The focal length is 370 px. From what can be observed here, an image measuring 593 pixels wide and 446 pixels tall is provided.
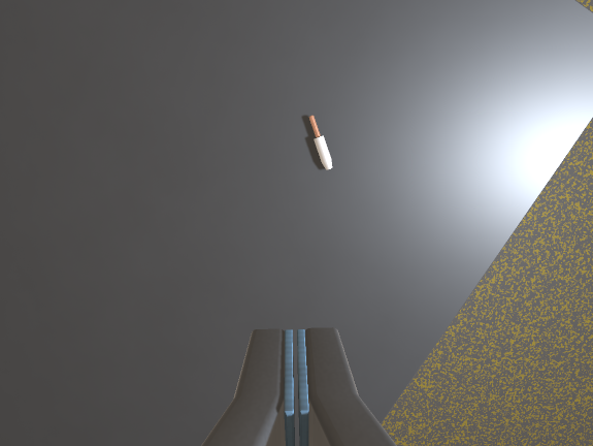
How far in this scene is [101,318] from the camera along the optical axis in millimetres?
328

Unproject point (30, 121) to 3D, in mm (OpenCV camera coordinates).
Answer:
(-214, -82, 293)

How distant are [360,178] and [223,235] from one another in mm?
127

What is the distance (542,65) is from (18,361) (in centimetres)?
52.2

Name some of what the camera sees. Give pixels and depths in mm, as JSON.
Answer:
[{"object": "plug", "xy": [321, 146], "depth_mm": 295}]

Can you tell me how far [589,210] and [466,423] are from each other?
0.831 m

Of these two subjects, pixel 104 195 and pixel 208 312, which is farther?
pixel 208 312

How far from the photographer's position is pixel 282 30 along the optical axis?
0.934 feet

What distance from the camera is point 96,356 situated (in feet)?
1.101

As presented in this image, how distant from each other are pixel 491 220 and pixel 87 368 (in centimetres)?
38.9

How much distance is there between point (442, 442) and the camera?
4.318 feet

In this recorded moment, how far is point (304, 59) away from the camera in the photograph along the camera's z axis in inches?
11.40

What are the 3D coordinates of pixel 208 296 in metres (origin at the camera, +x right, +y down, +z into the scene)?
(-0.079, 0.066, 0.327)

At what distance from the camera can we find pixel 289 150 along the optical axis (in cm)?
30.3

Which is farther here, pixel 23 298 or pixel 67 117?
pixel 23 298

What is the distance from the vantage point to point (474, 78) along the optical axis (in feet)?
0.972

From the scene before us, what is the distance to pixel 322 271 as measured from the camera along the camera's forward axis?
32.5 cm
